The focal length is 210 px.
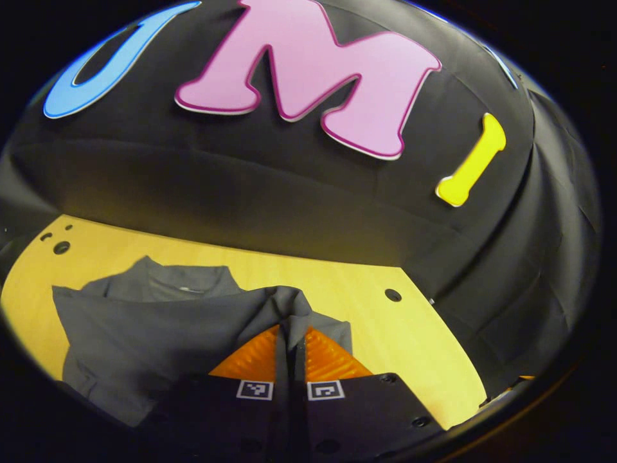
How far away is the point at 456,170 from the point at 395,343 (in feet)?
1.35

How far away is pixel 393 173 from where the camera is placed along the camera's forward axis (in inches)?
12.67

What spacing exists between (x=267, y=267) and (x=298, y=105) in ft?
1.17

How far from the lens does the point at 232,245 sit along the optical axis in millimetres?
402

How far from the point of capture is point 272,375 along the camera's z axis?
0.07 metres

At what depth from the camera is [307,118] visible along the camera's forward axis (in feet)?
0.78

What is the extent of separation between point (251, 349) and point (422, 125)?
0.39 meters

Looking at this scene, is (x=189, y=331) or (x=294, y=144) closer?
(x=189, y=331)

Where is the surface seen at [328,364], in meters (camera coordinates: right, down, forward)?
(0.012, 0.075, 0.082)

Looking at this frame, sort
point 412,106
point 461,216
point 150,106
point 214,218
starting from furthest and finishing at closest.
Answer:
point 461,216, point 214,218, point 412,106, point 150,106

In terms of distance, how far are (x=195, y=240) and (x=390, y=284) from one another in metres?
0.50

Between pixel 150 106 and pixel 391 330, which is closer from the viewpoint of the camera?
pixel 150 106

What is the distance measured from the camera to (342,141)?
0.27m

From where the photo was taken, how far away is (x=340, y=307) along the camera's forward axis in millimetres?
391

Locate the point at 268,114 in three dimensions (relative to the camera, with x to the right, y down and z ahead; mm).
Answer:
(-49, -176, 226)

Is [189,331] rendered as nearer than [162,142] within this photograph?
Yes

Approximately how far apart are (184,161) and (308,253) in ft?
1.06

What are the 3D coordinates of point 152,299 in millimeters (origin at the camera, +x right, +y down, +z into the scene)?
(-256, 128, 249)

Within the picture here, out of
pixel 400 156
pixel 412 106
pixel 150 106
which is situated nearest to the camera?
pixel 150 106

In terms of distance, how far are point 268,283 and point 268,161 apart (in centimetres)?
26.2

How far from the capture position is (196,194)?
0.30 metres

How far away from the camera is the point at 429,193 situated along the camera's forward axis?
0.36 metres

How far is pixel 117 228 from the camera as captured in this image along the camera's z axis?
341 mm
